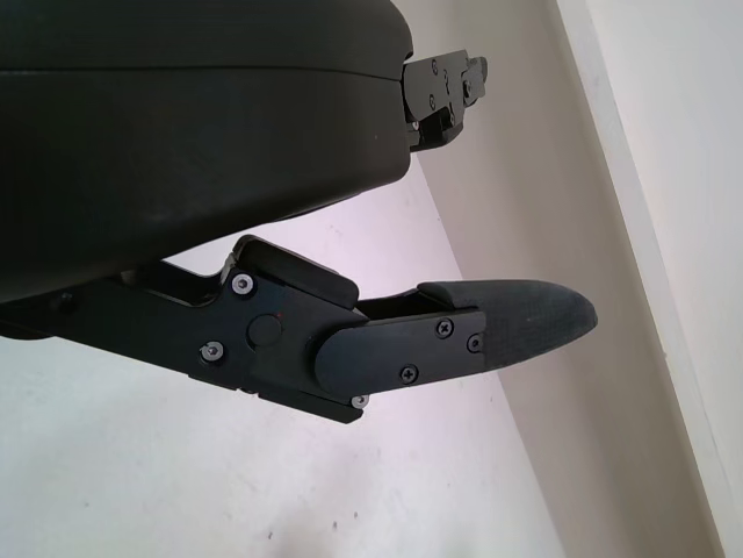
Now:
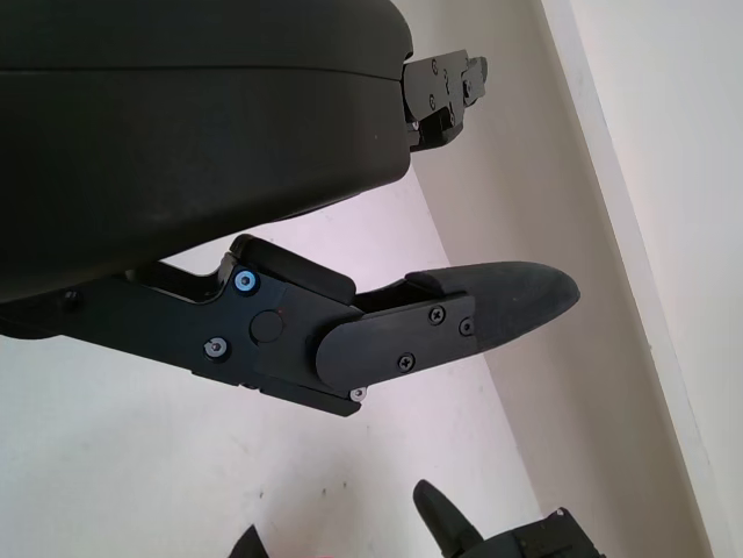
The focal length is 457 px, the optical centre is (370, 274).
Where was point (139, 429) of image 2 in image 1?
[139, 479]
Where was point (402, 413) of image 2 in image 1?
[413, 432]
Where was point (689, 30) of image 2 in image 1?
[711, 25]
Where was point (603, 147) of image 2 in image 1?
[620, 151]
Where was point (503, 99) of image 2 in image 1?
[513, 101]
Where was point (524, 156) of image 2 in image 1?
[536, 160]
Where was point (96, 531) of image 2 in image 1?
out of view
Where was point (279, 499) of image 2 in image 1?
[288, 538]
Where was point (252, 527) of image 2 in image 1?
out of view
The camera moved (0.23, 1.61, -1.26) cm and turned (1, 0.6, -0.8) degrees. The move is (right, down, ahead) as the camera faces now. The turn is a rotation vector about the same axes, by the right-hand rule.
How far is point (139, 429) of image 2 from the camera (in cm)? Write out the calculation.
Match in image 1: (139, 479)
Lens distortion: small
Corrected for the turn = (139, 479) rotated by (-1, -0.6, 0.8) degrees = (128, 486)
Disparity in y = 486 - 429 = 57 px
Pixels from centre = 486 - 274 = 212 px
Depth = (focal length * move down - pixels from centre * move ahead) / disparity = (457 * 1.61 - 212 * (-1.26)) / 57 = (735.77 - (-267.12)) / 57 = 1002.89 / 57 = 17.6 cm
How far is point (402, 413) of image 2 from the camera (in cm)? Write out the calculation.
Match in image 1: (413, 432)
Lens distortion: small
Corrected for the turn = (413, 432) rotated by (-1, -0.6, 0.8) degrees = (406, 441)
Disparity in y = 441 - 413 = 28 px
Pixels from centre = 441 - 274 = 167 px
Depth = (focal length * move down - pixels from centre * move ahead) / disparity = (457 * 1.61 - 167 * (-1.26)) / 28 = (735.77 - (-210.42)) / 28 = 946.19 / 28 = 33.8 cm
